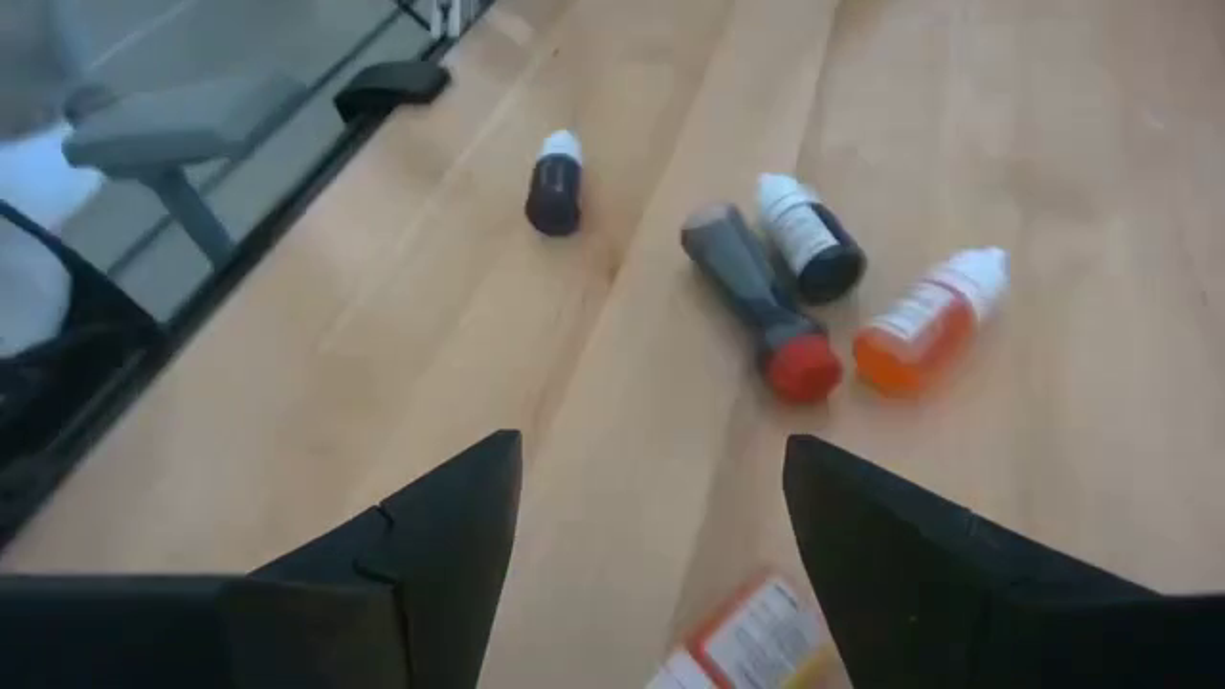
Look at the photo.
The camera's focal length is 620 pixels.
Q1. Under the rule 'ignore the orange bottle at (927, 320) unless it is the farther of it and the small dark bottle at (556, 186) from the lens', is the orange bottle at (927, 320) ignored?
A1. yes

Q2. If the picture were rotated 270 degrees clockwise, would the small dark bottle at (556, 186) appear above or below the orange bottle at (927, 320)?
A2. below

